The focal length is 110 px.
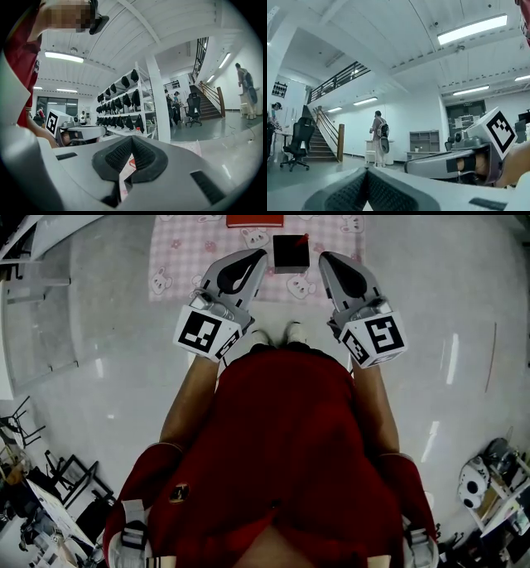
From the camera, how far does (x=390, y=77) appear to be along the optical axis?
3122mm

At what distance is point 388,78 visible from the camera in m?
3.163

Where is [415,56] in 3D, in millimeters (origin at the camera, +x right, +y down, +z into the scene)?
(444, -1166, 2766)

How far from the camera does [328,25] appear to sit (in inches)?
58.62

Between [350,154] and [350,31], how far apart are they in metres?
4.287

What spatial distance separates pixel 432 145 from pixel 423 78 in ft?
6.691

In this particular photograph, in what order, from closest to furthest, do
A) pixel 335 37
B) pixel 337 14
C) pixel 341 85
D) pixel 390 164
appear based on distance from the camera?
pixel 337 14, pixel 335 37, pixel 390 164, pixel 341 85

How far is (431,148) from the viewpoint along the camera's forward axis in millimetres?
3348

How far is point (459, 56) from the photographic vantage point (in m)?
2.836

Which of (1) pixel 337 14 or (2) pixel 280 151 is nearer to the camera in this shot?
(1) pixel 337 14

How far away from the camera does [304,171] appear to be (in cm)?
154.8

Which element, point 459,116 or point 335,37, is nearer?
point 335,37

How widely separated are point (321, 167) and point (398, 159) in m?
2.337

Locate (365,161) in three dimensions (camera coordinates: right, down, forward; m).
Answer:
(-1.019, 1.878, 3.434)

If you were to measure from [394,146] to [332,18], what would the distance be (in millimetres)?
3762

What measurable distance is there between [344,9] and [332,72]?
3728mm

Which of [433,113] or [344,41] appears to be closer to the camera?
[344,41]

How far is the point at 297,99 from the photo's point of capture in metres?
2.426

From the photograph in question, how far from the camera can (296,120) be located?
224.1 cm

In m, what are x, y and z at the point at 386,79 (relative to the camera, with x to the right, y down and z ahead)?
(-0.333, -0.726, 3.197)

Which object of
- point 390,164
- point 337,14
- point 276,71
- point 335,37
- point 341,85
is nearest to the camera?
point 276,71

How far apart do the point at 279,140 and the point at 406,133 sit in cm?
367.1

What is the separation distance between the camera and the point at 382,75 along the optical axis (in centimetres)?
295.2
